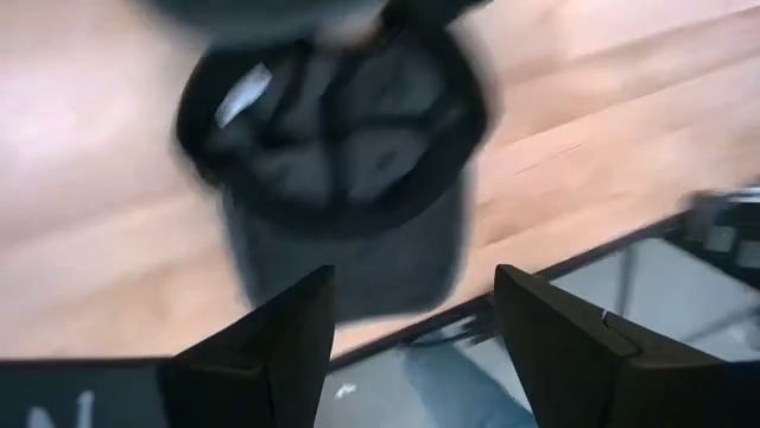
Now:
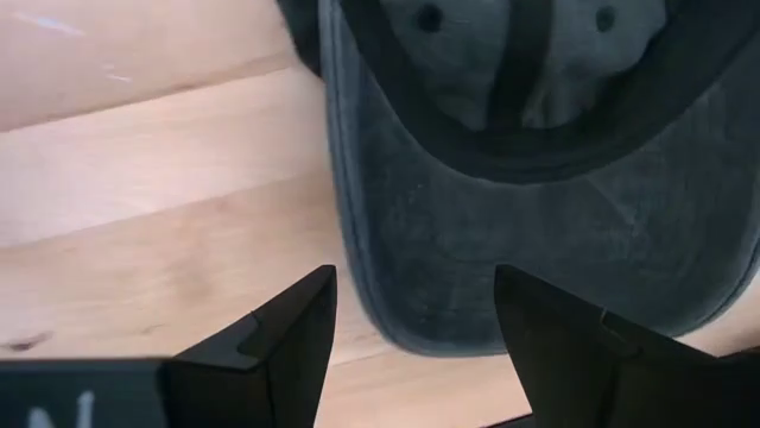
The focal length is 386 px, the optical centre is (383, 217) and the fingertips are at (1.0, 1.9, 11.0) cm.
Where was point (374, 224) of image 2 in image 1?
[258, 267]
